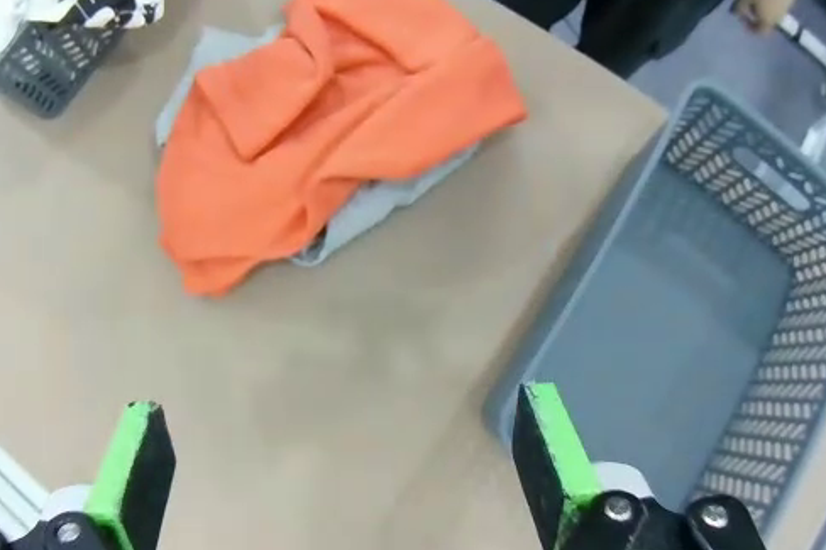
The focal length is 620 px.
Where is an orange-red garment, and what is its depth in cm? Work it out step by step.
Location: (335, 99)
Endpoints: (159, 227), (456, 8)
Size in the image = √((456 - 159)² + (227 - 8)²) = 369 px
Physical size ≈ 29.1 cm
Distance from the camera = focal length · physical size / size in the image = 620 · 29.1 / 369 = 48.9 cm
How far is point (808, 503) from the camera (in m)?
0.45
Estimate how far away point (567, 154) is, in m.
0.51
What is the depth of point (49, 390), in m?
0.47
